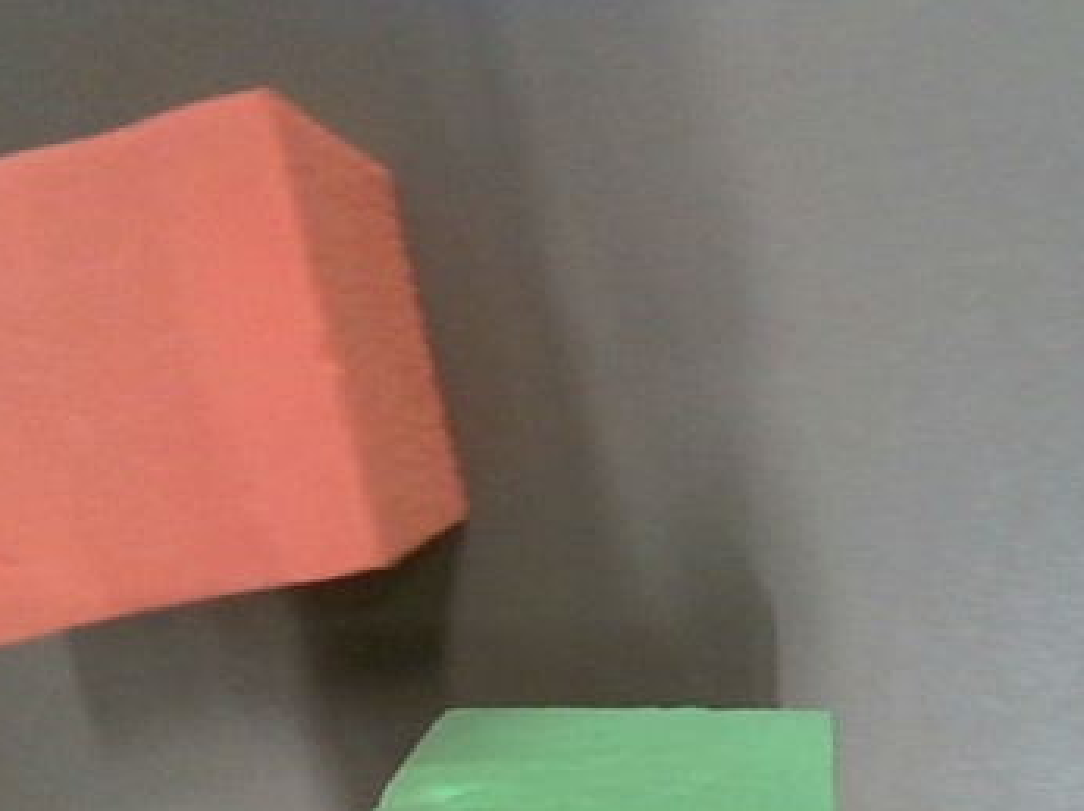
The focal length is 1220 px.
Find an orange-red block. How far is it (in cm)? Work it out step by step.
Pixel: (130, 358)
Edges: (77, 142), (178, 603)
Size in the image = sqrt((178 - 77)^2 + (603 - 142)^2) = 472 px
Real size ≈ 5.6 cm
Distance from the camera = focal length * real size / size in the image = 1220 * 5.6 / 472 = 14.5 cm
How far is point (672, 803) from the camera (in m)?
0.150
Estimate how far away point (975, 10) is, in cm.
18.8
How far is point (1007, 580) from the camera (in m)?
0.202
